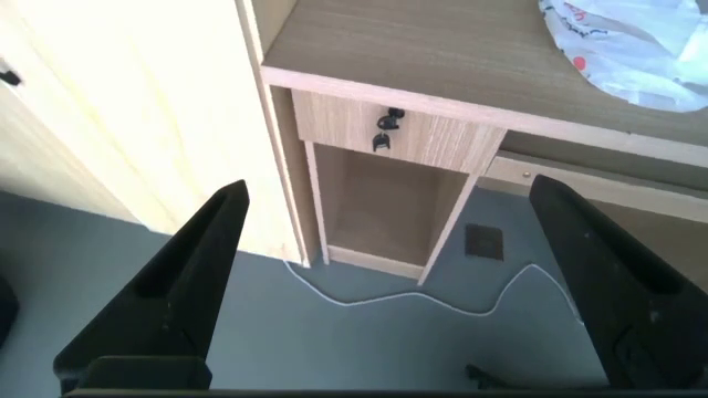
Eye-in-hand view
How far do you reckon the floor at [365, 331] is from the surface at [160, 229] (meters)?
About 0.621 m.
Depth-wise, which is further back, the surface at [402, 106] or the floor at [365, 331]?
The more distant is the floor at [365, 331].
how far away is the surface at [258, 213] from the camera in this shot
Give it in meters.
I'd say 0.778 m.
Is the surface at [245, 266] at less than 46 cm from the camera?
Nope
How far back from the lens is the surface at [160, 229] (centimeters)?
Roughly 98.7 cm from the viewpoint.
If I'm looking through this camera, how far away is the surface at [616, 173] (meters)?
I'd estimate 0.510 m.
